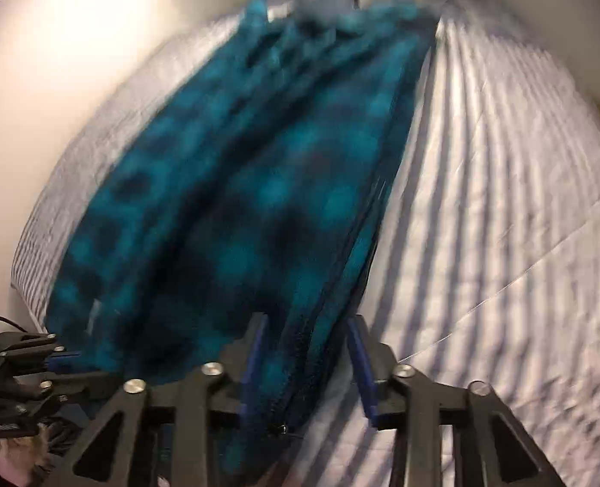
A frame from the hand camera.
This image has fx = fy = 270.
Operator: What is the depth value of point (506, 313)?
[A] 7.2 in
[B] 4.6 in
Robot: A
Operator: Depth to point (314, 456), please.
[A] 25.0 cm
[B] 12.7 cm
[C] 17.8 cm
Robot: C
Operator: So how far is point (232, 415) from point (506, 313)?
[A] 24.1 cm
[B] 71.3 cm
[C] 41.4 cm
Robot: A
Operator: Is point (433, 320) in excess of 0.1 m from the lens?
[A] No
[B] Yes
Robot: B
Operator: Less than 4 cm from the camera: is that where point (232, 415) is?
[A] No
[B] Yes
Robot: A
